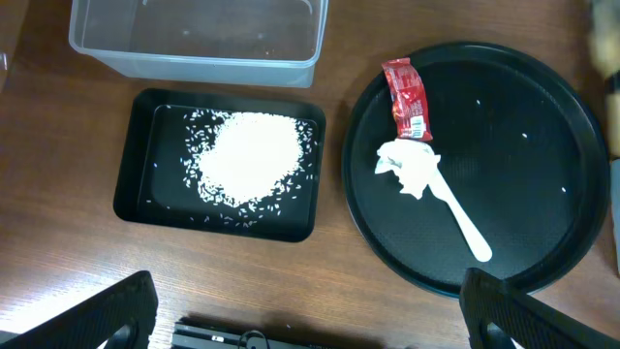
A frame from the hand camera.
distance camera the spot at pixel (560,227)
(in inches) approx. 17.0 in
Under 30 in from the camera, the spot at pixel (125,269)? yes
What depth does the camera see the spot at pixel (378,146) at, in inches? approx. 17.8 in
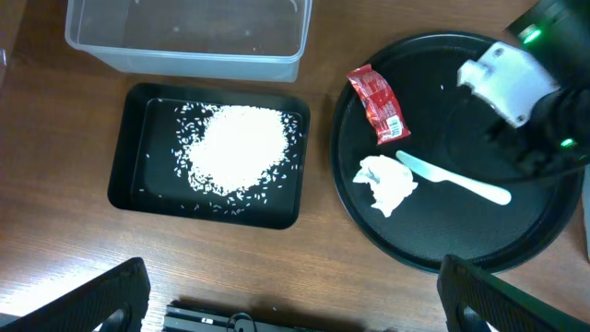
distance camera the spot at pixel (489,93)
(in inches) approx. 11.2 in
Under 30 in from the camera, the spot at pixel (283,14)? yes
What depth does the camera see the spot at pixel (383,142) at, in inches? approx. 17.7 in
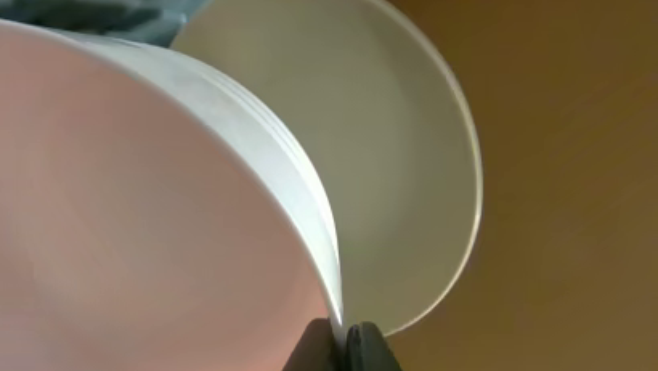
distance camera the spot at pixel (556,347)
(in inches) approx. 23.2 in
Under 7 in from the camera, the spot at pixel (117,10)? no
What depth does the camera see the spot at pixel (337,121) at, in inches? approx. 11.1 in
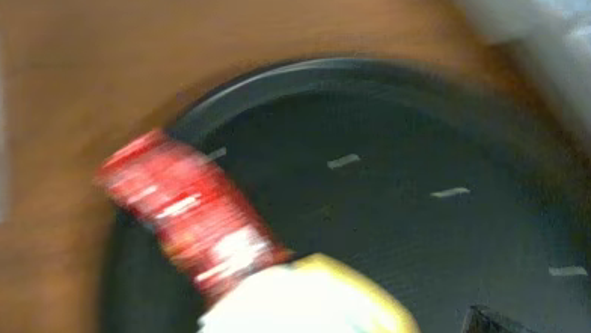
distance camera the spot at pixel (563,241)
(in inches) approx. 14.9 in
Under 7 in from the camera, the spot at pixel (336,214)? no
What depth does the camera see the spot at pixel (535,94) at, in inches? approx. 17.3 in
